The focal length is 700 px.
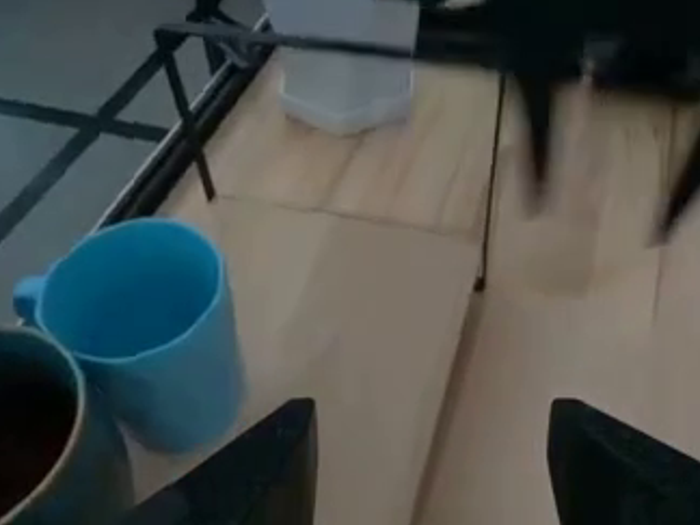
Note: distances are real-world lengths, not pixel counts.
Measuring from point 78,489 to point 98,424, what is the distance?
0.027 m

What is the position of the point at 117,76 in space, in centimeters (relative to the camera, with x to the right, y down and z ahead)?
(-77.7, -62.0, 243.3)

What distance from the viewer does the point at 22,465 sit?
32.0 cm

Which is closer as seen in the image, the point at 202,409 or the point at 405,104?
the point at 202,409

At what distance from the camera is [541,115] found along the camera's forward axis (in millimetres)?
251

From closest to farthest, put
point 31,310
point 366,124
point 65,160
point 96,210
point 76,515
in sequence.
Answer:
point 76,515, point 31,310, point 366,124, point 96,210, point 65,160

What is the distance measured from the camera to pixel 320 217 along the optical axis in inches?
19.53

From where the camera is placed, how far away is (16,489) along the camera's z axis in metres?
0.320

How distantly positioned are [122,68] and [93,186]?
623 mm

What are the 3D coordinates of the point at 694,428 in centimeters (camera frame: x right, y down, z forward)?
(21.1, 10.2, 41.1)

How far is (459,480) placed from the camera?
400 millimetres

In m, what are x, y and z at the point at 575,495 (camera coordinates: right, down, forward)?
(0.031, 0.032, 0.091)

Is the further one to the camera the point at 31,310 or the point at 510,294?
the point at 510,294

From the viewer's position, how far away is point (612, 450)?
83mm

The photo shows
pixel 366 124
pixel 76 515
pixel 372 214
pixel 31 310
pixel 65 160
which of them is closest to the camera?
pixel 76 515

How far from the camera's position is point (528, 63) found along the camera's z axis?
0.235m

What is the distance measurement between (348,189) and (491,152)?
12.9cm

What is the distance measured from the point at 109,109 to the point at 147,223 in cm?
211.1

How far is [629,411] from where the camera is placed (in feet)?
1.386

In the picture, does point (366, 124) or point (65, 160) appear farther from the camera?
point (65, 160)

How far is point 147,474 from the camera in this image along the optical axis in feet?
1.200

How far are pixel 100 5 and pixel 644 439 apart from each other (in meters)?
3.043

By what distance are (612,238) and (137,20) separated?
2.536 meters
